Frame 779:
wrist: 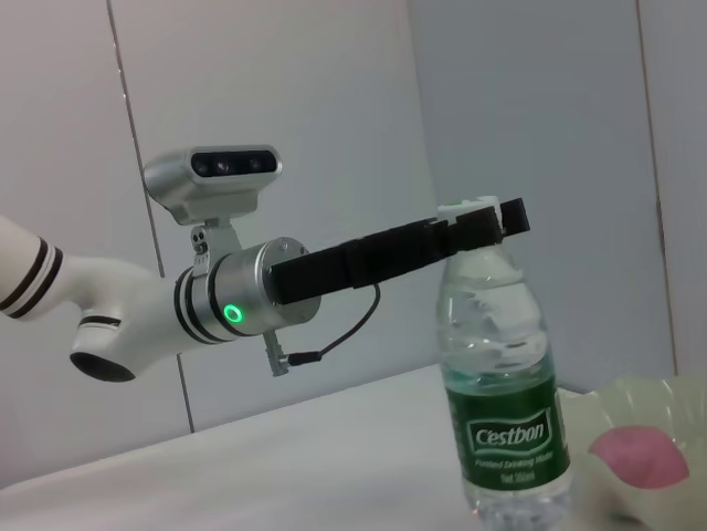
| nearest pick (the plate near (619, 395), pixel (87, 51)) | plate near (619, 395) |
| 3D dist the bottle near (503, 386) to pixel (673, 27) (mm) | 381 |
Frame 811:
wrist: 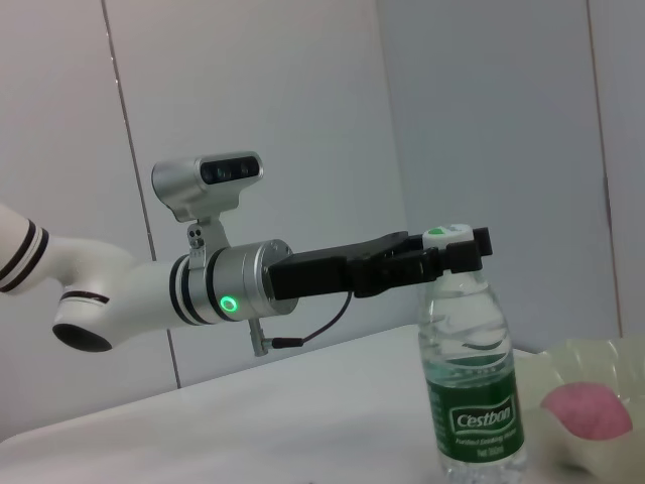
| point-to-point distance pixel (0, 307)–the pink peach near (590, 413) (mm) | 658 |
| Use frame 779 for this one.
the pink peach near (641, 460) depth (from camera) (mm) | 447 |
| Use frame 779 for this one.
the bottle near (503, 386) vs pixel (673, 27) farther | pixel (673, 27) |
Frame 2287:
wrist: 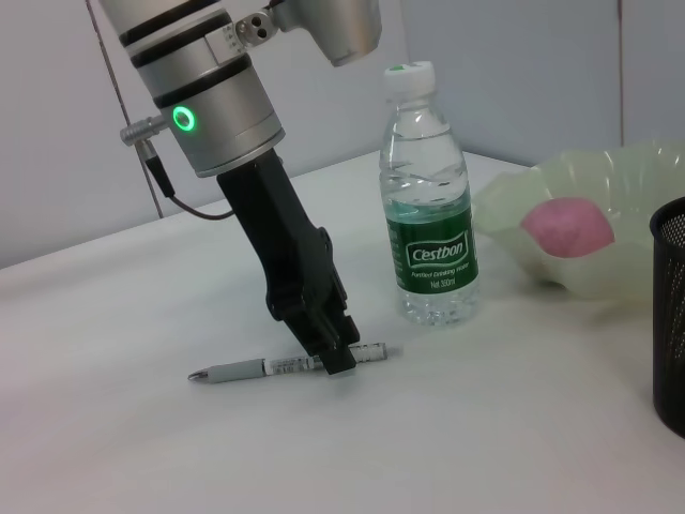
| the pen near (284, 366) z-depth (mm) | 445 |
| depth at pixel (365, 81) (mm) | 909 |
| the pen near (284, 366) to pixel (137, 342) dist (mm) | 153 |
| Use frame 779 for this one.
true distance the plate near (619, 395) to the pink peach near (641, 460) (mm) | 141 |
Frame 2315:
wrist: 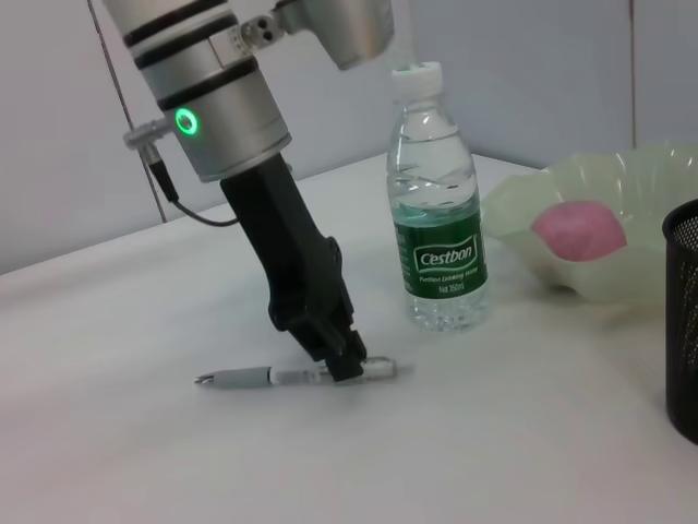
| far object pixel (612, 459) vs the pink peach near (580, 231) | pink peach near (580, 231) |
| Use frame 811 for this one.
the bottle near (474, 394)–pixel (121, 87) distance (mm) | 606 |
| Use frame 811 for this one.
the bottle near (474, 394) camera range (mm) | 397 |
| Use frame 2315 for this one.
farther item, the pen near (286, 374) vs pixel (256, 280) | pixel (256, 280) |
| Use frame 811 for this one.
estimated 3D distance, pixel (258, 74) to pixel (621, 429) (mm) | 637 |
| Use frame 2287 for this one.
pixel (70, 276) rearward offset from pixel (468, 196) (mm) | 257 |
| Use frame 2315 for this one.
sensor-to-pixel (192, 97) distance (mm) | 323 |
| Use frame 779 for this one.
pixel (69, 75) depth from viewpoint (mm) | 759 |
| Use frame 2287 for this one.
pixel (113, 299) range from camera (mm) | 620 |
